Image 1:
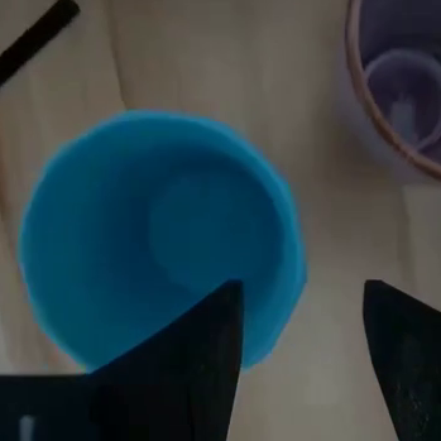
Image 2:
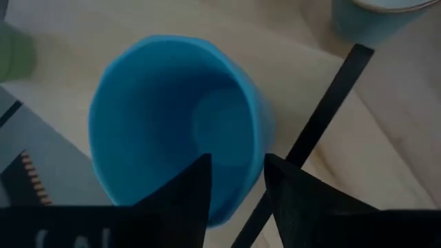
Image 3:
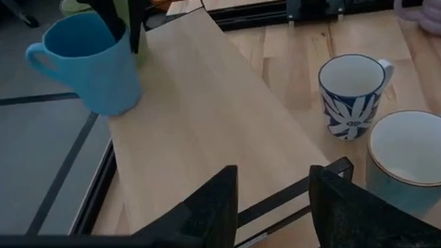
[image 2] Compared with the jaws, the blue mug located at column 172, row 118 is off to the left.
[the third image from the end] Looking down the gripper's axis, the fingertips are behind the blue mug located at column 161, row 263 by 9.4 centimetres.
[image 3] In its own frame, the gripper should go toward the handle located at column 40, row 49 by 22.8 centimetres to the left and 2.9 centimetres up.
